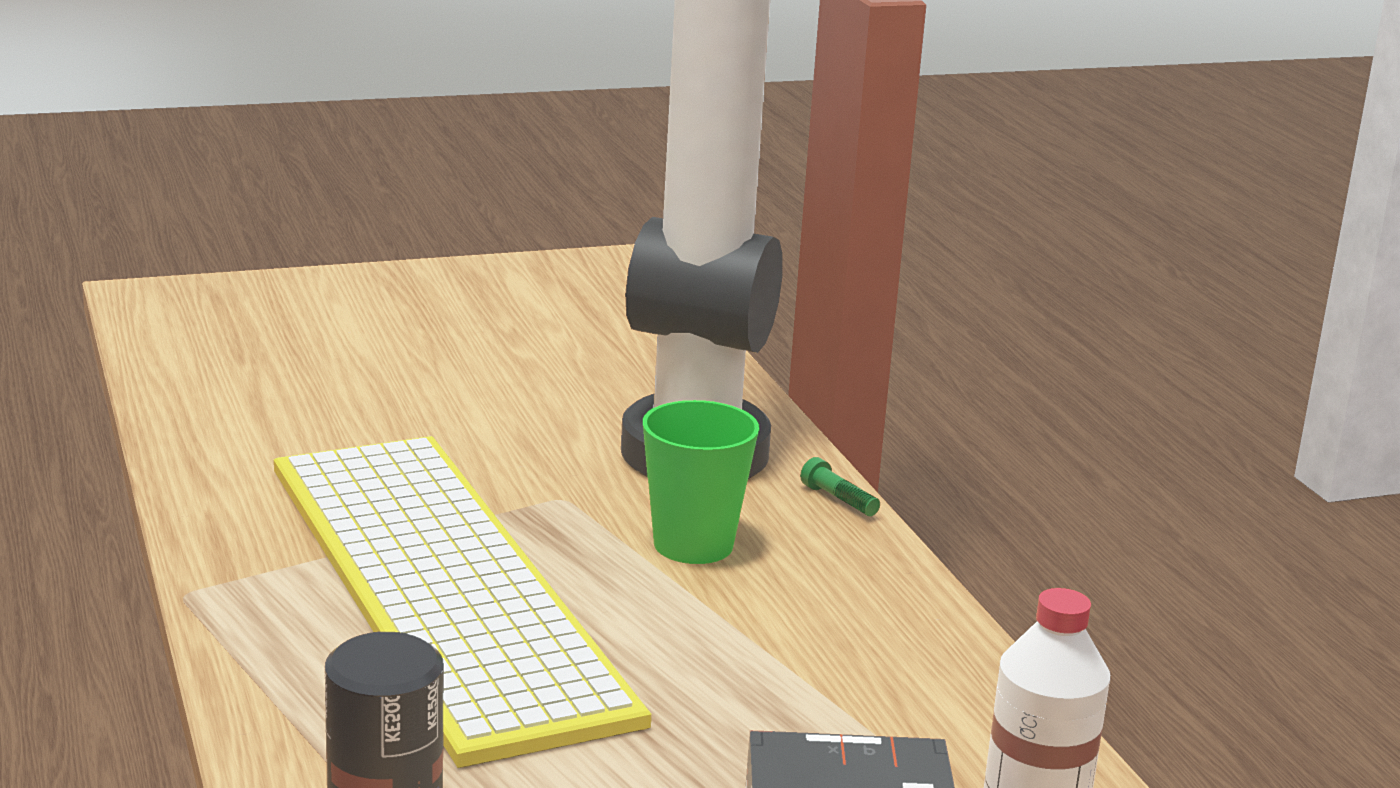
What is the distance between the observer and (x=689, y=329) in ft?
5.393

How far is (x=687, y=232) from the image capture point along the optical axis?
1.619 m

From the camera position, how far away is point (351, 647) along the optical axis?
119.6 cm

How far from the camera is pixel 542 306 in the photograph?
2.011 metres

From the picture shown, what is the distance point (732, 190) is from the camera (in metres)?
1.605

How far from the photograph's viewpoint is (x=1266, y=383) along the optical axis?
4293mm

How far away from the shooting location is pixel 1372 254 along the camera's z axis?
361.8 centimetres

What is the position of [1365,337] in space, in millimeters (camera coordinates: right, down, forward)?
(1149, -98, 3673)

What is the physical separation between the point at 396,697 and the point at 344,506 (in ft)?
1.450

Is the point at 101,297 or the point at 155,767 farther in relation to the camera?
the point at 155,767

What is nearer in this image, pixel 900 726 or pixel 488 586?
pixel 900 726

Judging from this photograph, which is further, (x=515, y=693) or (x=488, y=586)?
(x=488, y=586)

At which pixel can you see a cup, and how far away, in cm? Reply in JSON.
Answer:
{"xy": [697, 477], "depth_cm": 152.4}

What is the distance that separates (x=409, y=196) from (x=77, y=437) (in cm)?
145.5

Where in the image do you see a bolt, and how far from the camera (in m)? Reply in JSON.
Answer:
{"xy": [837, 486], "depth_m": 1.657}

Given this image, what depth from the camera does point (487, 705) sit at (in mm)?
1342

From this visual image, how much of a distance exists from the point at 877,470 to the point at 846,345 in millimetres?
202

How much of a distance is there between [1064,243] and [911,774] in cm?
407.1

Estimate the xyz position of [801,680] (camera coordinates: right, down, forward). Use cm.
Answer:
(6.8, 19.2, 142.3)
